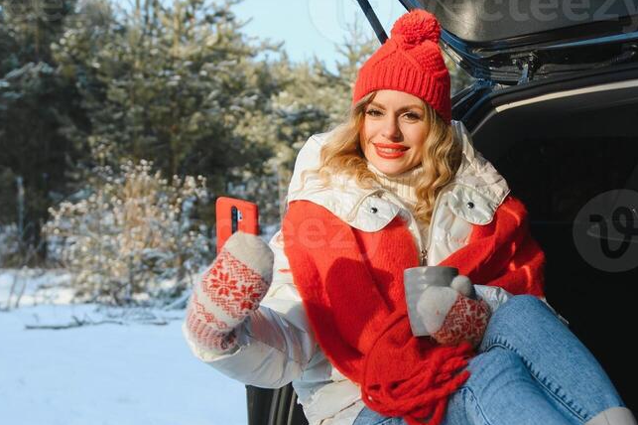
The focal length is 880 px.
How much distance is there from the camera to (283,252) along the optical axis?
1.89 meters

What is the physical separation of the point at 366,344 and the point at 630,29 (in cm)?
88

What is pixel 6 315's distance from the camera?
6752 mm

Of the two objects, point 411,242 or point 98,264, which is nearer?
point 411,242

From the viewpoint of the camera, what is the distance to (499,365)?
154 cm

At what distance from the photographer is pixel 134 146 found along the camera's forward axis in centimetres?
1327

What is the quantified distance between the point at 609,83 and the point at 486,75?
48 centimetres

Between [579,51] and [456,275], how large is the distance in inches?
27.0

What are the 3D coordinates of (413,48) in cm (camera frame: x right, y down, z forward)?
(22, -37, 202)

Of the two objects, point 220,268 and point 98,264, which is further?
point 98,264

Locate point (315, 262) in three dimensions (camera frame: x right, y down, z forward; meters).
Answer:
(-0.01, 0.10, 1.82)

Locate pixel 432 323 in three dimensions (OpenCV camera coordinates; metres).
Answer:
(0.22, 0.21, 1.66)

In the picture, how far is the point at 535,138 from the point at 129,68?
11.2m

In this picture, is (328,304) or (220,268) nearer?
(220,268)

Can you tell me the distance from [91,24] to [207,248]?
23.9 ft

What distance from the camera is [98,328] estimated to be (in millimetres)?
6375

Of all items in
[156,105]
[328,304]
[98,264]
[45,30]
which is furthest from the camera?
[45,30]

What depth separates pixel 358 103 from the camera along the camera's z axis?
2.06m

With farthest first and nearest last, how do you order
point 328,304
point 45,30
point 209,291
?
point 45,30 > point 328,304 > point 209,291

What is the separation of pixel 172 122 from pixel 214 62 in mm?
1085

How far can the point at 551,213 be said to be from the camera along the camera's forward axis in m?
2.77

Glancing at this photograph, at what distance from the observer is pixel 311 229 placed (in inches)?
73.3

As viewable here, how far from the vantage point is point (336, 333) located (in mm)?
1770
